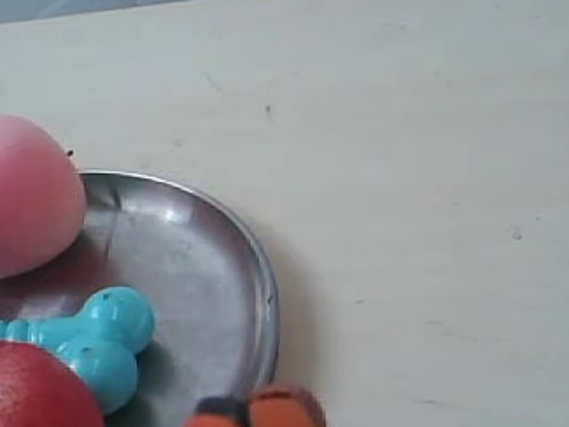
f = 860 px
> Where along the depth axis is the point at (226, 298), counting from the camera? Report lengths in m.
Maybe 0.392 metres.
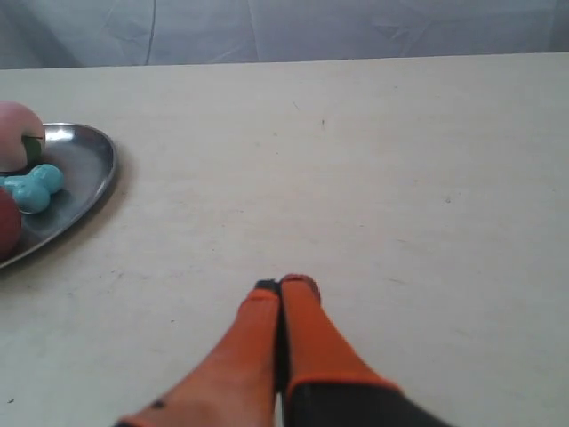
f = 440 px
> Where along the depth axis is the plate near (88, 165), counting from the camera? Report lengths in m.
Maybe 0.494 metres.
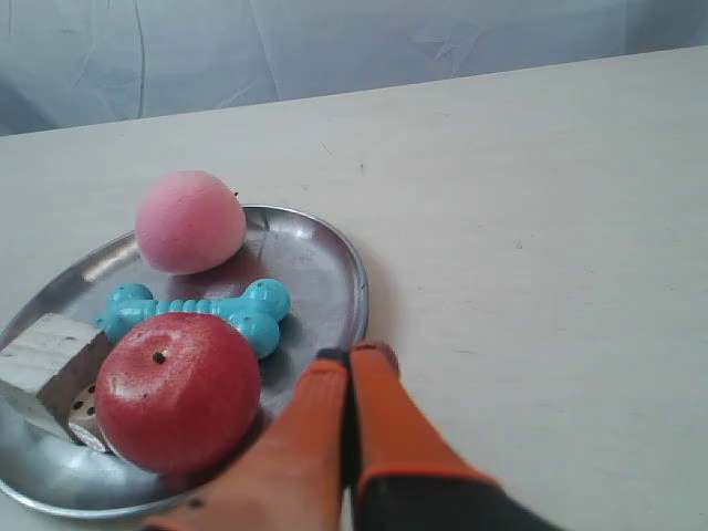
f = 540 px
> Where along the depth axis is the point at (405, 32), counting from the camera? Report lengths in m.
Maybe 0.733 metres.
